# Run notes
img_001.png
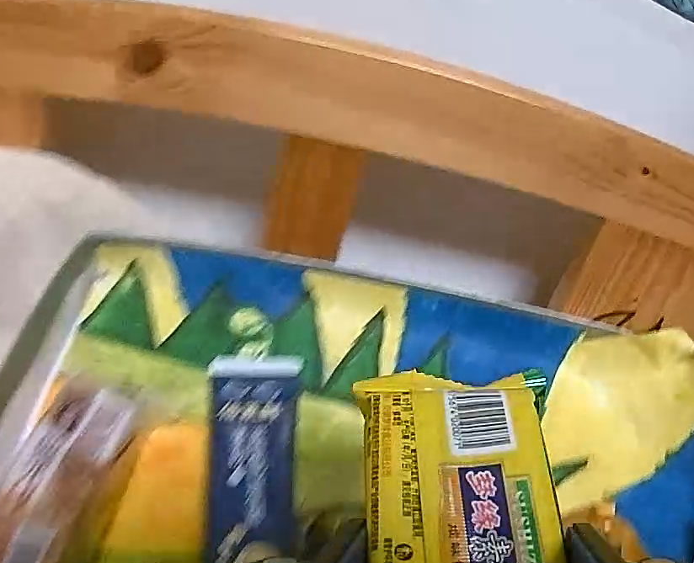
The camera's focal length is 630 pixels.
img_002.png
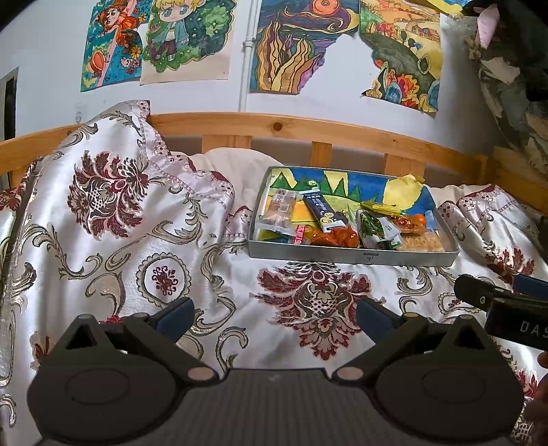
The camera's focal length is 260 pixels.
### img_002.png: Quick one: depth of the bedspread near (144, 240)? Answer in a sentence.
I'd say 288mm.

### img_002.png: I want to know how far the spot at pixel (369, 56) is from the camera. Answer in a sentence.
It's 507mm away.

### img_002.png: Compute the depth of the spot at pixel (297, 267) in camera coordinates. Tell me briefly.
Looks like 354mm.

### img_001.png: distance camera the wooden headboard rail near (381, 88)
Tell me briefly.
316mm from the camera.

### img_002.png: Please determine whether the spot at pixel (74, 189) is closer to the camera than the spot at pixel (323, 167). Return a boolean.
True

